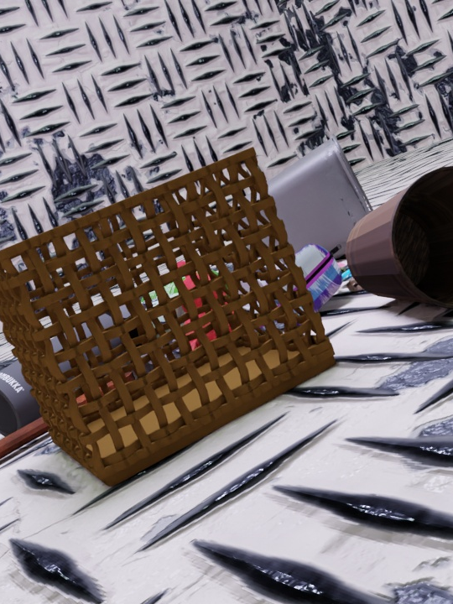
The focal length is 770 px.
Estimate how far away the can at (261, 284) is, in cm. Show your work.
Opposite edges: (240, 286), (285, 286)
True span: about 6.9 cm
Apparent span = 285 - 240 = 45 px
Distance = focal length * true span / apparent span = 770 * 6.9 / 45 = 118.1 cm
